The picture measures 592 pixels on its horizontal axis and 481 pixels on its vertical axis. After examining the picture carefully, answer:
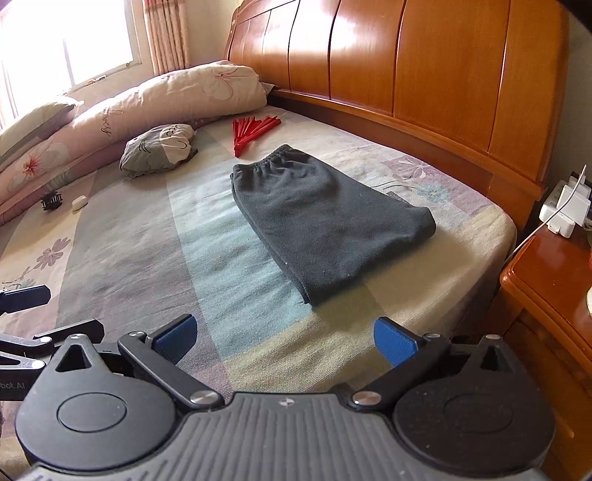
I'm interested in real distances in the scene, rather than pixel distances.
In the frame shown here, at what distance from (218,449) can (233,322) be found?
255mm

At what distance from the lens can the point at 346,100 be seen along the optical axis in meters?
0.675

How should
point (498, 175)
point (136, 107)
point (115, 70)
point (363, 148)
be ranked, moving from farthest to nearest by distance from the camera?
1. point (115, 70)
2. point (136, 107)
3. point (363, 148)
4. point (498, 175)

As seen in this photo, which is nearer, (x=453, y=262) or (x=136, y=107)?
(x=453, y=262)

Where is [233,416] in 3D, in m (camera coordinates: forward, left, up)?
(0.050, 0.011, -0.034)

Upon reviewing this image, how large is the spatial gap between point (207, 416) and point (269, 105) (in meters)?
1.210

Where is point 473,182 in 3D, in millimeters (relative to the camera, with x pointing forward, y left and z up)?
(426, -356, 139)

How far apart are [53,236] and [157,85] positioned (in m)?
0.650

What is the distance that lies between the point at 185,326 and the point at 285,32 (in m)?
1.111

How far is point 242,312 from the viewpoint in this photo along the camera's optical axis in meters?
0.296

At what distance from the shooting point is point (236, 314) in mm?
295

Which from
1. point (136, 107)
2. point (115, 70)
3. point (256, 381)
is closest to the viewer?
point (256, 381)

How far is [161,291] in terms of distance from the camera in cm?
33.4

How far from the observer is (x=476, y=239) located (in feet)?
1.081

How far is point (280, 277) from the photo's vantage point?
0.327 meters

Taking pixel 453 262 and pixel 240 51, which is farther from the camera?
pixel 240 51

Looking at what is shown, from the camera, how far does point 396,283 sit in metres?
0.296

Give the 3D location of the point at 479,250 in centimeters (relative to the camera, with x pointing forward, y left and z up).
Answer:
(31.5, -26.6, 0.6)

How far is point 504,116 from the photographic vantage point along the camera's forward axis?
1.012 ft

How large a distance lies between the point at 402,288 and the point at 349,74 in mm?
620

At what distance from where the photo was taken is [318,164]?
46.5 centimetres

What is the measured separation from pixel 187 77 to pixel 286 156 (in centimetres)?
66.9
